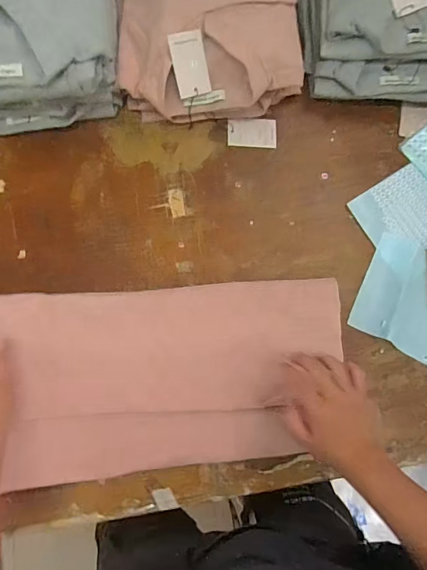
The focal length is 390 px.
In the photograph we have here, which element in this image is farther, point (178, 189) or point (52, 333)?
point (178, 189)

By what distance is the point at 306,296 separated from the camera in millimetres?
557

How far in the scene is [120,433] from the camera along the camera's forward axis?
1.754 ft

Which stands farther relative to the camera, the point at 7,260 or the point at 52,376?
the point at 7,260

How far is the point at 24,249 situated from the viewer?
1.868 ft

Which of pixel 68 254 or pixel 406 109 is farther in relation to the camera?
pixel 406 109

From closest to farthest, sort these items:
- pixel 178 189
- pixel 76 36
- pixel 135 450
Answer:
pixel 76 36, pixel 135 450, pixel 178 189

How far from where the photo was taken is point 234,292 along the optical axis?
562mm

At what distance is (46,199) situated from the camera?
578 mm

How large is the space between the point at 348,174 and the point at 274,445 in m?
0.444

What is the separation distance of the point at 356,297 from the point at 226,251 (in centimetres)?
21.7

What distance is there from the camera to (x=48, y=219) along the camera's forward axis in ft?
1.892

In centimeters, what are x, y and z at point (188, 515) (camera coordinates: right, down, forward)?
(-4.8, 43.6, 72.8)

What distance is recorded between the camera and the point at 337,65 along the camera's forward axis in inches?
23.69

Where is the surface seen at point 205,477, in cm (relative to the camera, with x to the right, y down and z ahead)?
(-1.2, 26.7, 53.5)

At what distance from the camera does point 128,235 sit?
0.583 m

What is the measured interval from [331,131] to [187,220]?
291 millimetres

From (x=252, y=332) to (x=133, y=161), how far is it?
322 mm

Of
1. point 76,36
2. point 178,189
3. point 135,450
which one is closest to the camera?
point 76,36

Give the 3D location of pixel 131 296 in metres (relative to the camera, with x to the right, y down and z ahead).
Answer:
(-0.114, 0.016, 0.538)

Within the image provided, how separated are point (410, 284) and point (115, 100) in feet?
1.763

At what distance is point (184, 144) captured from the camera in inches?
24.10

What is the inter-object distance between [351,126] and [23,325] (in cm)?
59.5
